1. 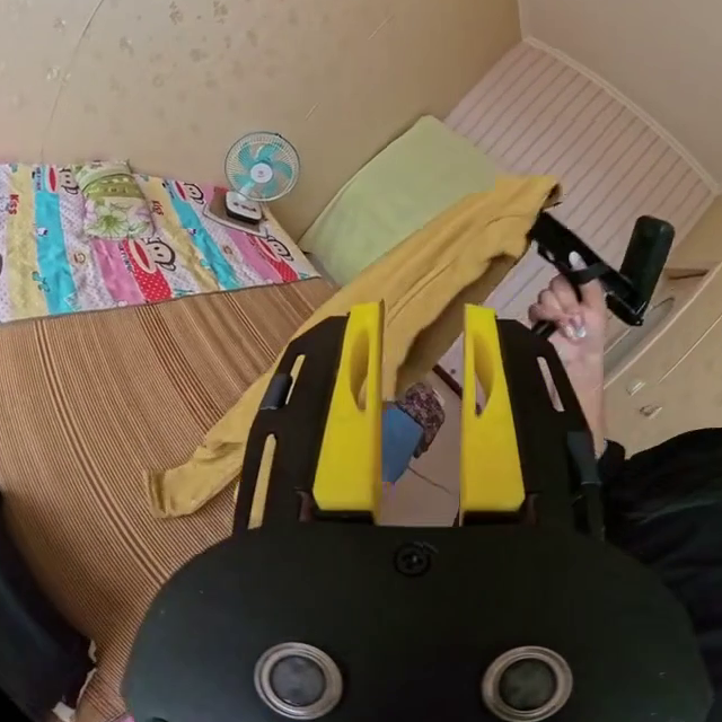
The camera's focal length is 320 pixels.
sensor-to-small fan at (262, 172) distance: 1.30 metres
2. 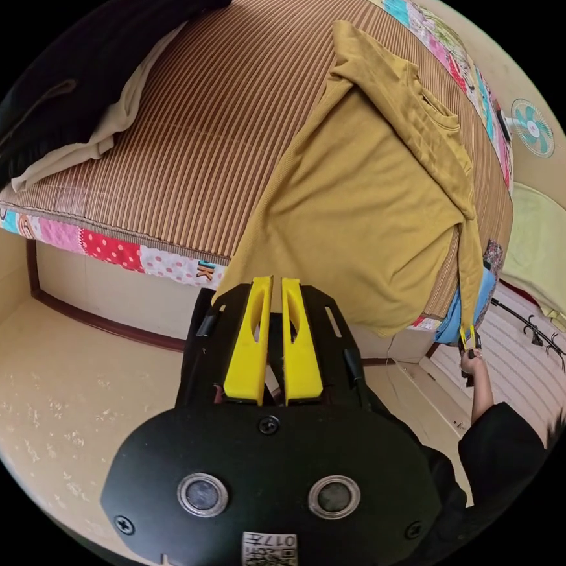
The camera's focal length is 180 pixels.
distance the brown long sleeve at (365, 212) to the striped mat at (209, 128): 0.32 metres
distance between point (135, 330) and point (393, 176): 1.69 metres
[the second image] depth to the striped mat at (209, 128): 0.21 metres
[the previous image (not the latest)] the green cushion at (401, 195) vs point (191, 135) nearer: point (191, 135)
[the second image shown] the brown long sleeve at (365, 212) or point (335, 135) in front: point (335, 135)
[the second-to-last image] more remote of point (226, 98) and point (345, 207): point (345, 207)
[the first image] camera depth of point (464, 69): 1.64 metres
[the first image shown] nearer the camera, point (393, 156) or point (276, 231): point (276, 231)
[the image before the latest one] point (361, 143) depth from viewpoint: 1.87 metres
